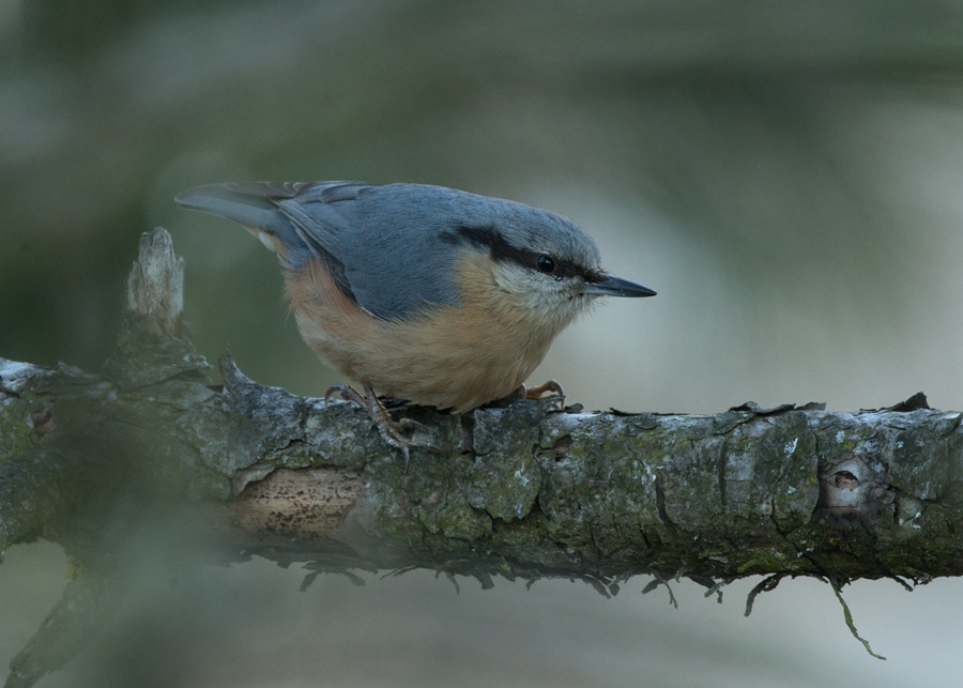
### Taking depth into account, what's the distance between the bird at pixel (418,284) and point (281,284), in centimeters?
4.7 cm

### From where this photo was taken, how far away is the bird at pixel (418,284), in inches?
11.3 in

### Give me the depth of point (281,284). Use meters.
0.310 m

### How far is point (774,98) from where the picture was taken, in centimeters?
26.6 cm

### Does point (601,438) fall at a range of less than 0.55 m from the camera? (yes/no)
yes

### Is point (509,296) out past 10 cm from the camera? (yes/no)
yes

